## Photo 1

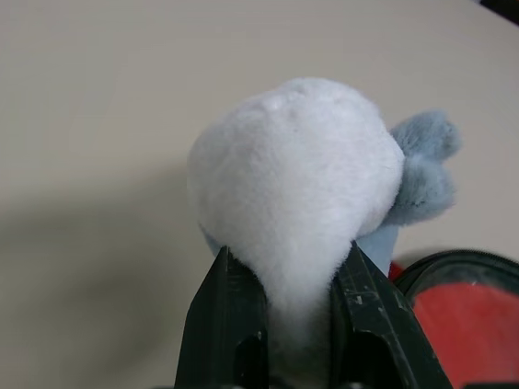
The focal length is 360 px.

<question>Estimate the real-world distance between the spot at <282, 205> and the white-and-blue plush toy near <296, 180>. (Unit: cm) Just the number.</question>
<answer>0.6</answer>
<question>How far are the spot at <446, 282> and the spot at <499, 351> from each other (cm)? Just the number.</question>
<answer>3.9</answer>
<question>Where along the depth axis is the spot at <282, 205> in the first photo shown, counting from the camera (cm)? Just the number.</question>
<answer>7.0</answer>
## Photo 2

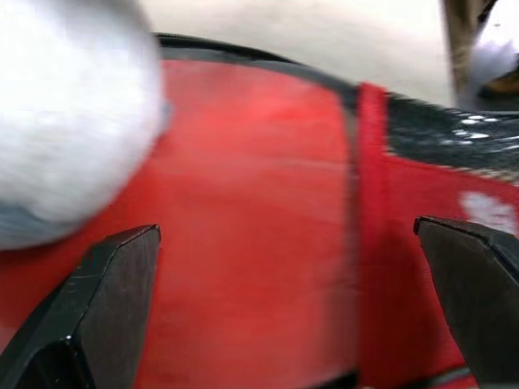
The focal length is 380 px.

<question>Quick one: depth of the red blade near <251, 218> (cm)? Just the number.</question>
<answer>11.3</answer>
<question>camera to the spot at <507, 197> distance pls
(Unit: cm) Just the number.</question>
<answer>12.6</answer>
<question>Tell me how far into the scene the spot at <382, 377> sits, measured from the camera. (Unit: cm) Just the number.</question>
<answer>9.4</answer>
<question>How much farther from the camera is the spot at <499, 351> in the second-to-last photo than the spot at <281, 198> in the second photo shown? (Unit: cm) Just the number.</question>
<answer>6.3</answer>
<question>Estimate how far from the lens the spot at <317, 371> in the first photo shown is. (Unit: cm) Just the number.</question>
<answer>6.9</answer>
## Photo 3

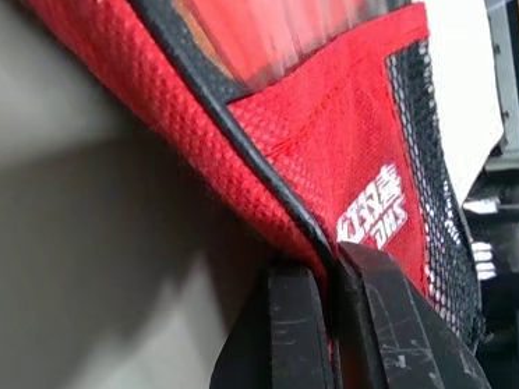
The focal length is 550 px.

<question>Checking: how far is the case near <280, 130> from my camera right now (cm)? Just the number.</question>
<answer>9.6</answer>
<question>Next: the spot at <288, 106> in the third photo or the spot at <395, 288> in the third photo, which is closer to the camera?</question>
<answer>spot at <395, 288> in the third photo</answer>
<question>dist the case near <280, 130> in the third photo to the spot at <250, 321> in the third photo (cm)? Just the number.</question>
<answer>3.6</answer>
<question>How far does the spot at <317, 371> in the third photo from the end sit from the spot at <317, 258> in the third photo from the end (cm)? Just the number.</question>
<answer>2.2</answer>
